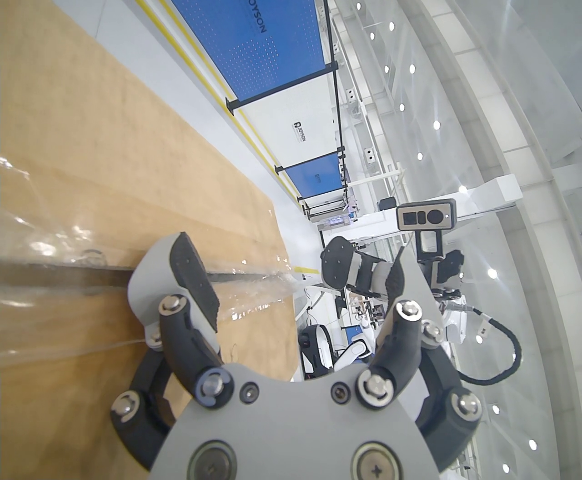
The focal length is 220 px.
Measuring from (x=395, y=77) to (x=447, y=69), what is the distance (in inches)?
85.99

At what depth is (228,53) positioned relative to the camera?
5.788 feet

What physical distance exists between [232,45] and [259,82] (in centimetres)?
40.3

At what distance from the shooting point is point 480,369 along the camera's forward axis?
24.746 feet

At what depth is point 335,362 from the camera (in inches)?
106.17

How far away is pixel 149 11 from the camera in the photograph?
1245mm

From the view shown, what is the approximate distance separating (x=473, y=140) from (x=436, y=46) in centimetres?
368.1

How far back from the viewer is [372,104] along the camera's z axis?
9378 mm

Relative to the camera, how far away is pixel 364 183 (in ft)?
29.61

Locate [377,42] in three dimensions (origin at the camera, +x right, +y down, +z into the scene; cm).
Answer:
(347.9, -860.5, 890.9)

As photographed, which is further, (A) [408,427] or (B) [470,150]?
(B) [470,150]

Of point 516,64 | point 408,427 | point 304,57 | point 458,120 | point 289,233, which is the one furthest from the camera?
point 458,120

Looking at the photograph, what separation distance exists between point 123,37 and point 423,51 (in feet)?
34.17

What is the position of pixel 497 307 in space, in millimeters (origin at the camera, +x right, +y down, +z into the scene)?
(6919, 2349, 7093)

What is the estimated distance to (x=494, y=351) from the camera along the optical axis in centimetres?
692.8

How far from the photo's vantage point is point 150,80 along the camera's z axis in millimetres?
1189

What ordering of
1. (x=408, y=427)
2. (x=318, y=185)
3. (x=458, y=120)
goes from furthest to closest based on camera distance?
(x=458, y=120)
(x=318, y=185)
(x=408, y=427)

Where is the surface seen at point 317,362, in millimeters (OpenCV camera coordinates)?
(249, 1461, 2570)

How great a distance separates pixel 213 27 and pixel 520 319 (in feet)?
32.64

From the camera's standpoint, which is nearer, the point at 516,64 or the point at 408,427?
the point at 408,427

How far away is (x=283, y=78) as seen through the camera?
6.812 ft

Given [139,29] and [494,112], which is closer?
[139,29]

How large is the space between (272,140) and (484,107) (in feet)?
23.18
